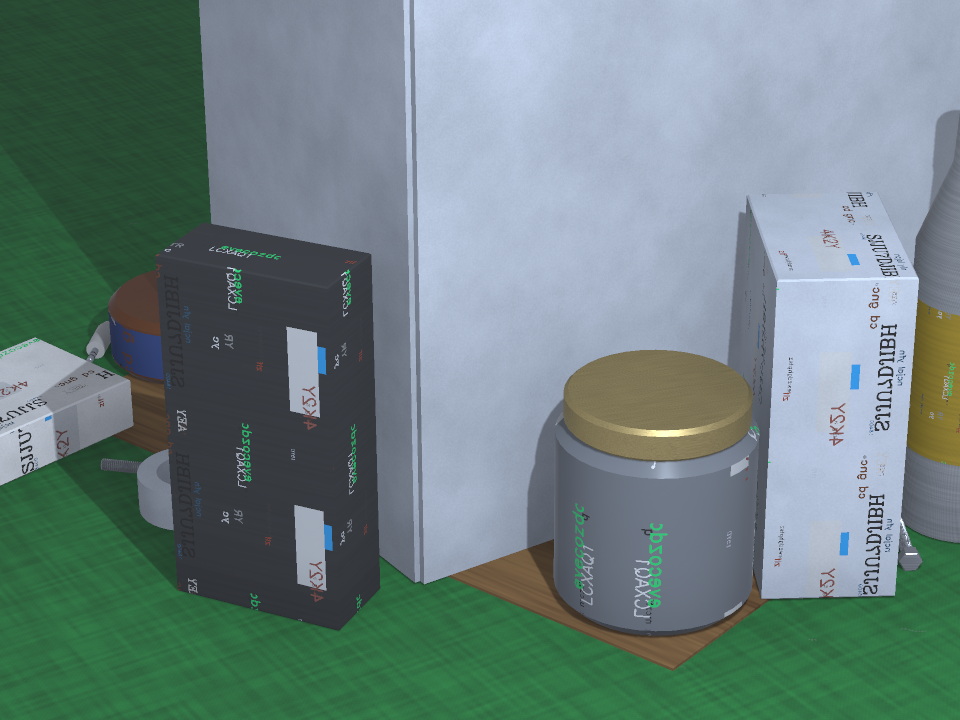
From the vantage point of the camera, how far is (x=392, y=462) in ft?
3.746

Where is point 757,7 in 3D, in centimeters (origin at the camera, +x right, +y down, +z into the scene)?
(12.4, -15.7, 113.9)

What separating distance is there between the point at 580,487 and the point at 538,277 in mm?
98

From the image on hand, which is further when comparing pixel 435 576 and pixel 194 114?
pixel 194 114

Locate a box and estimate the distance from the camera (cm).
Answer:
(827, 390), 109.3 cm

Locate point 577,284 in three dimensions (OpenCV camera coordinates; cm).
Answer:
(4.4, -3.4, 113.8)

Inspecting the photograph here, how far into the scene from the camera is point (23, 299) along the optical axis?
143.6cm

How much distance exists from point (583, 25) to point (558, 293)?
0.123 meters

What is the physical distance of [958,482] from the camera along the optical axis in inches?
46.03

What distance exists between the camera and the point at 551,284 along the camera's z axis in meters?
1.129

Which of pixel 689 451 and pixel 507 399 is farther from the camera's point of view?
pixel 507 399

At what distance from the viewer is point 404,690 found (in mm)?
1076

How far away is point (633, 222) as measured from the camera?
3.752 feet

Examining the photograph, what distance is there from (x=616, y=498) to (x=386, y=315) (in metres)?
0.130

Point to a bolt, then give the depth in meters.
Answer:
(907, 551), 1.160 meters

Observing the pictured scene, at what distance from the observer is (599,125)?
3.647ft

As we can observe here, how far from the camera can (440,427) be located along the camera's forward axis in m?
1.123

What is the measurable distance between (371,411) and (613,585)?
12.9cm

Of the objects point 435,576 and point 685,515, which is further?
point 435,576
